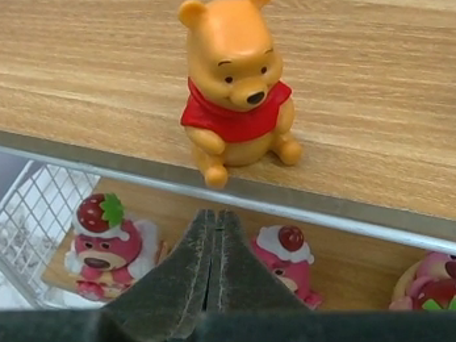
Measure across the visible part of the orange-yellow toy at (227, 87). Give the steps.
True size: about 2.4 cm
Edge pixels: (190, 94), (280, 78)
Apparent size = sqrt((280 - 190)^2 + (94 - 78)^2) = 91 px
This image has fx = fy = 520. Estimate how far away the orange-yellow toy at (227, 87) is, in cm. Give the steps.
Distance from the camera = focal length * true size / apparent size = 520 * 2.4 / 91 = 13.7 cm
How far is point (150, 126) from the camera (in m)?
0.166
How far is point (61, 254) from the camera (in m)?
0.331
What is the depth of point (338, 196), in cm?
14.4
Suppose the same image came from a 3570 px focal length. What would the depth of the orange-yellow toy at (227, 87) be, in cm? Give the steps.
Distance from the camera = focal length * true size / apparent size = 3570 * 2.4 / 91 = 94.2 cm
